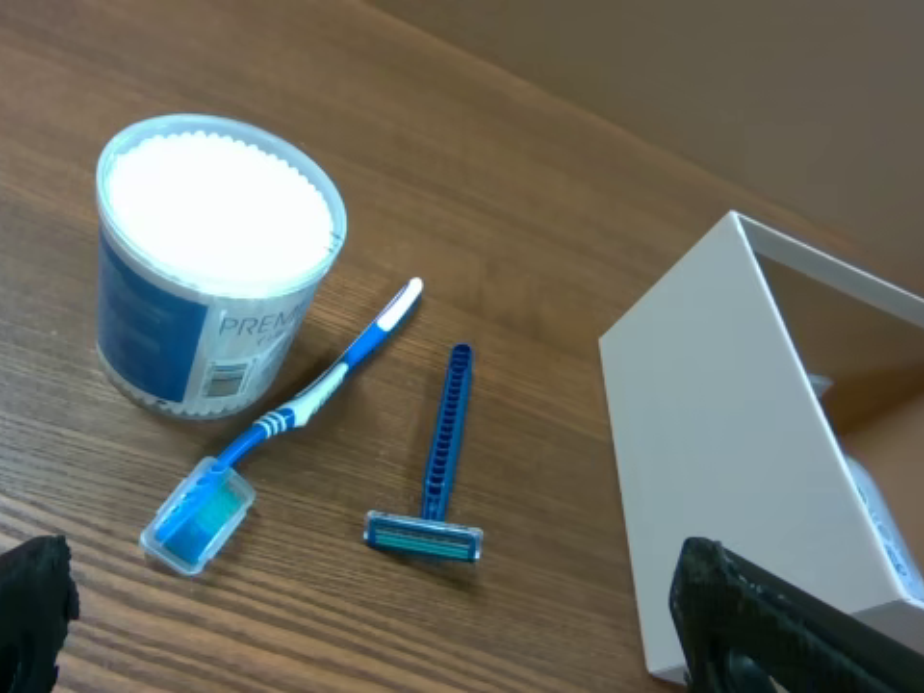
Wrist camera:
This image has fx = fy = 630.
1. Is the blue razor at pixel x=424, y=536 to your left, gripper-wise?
Nope
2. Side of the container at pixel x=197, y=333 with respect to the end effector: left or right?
Left
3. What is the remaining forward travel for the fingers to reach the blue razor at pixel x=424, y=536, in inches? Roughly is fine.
About 4 inches
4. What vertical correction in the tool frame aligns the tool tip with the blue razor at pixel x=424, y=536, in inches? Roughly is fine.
4 inches down
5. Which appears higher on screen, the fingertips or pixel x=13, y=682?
The fingertips
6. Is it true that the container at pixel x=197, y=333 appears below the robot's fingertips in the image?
Nope
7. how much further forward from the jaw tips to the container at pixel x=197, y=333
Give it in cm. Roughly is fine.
About 11 centimeters
